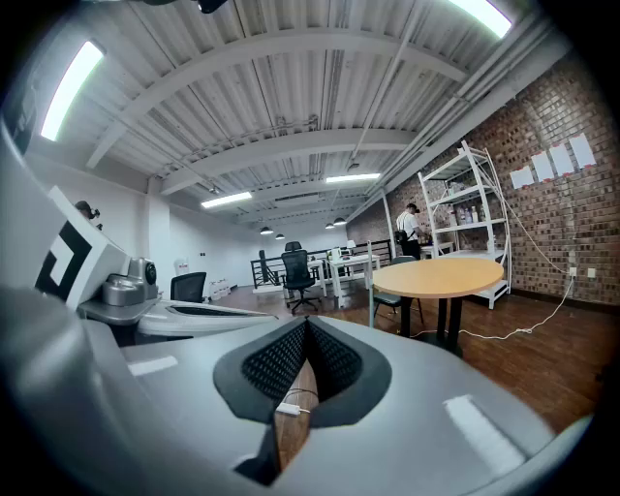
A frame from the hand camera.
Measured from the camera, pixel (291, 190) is 405 centimeters away.
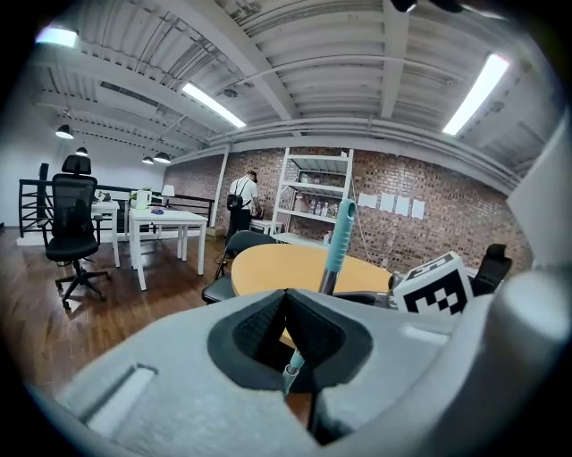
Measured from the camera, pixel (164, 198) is 190 centimeters away.
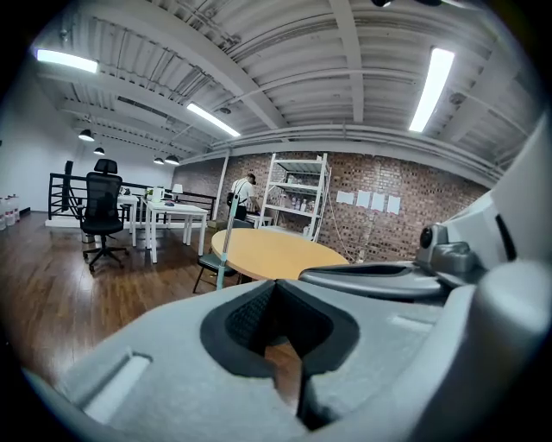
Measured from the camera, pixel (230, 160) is 390 centimeters away.
